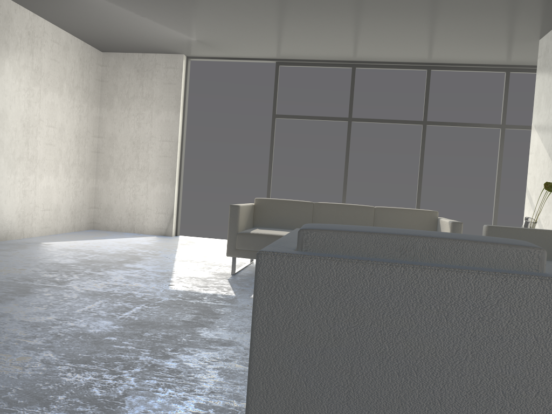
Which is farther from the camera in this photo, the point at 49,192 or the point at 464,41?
the point at 49,192

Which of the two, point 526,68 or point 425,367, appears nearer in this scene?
point 425,367

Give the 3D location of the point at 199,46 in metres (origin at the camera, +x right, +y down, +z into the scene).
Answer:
(-0.98, -2.05, 6.08)

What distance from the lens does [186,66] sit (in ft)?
21.8

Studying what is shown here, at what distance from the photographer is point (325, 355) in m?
1.10

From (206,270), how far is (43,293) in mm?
1464

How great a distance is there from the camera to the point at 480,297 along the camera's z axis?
1043 mm

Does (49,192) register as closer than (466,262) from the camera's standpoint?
No

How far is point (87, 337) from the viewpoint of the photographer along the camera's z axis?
7.25 ft

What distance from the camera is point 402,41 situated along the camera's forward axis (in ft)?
17.5

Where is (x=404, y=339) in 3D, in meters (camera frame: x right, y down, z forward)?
(0.29, 0.30, 1.07)

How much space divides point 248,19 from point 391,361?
181 inches

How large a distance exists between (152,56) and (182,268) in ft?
12.0

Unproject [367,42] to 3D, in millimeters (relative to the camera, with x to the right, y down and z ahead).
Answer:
(1055, -1884, 5486)

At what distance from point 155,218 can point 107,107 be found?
1709 millimetres

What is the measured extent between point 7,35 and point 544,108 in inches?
215

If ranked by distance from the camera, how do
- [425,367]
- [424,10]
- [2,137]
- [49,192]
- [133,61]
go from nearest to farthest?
[425,367] → [424,10] → [2,137] → [49,192] → [133,61]

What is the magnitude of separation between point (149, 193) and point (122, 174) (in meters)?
0.48

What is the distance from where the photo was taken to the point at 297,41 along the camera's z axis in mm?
5605

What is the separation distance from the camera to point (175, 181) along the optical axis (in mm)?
6577

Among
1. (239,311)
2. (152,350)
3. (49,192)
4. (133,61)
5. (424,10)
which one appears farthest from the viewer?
(133,61)

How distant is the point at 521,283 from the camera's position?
1.03 metres

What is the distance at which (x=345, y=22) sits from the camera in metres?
4.88
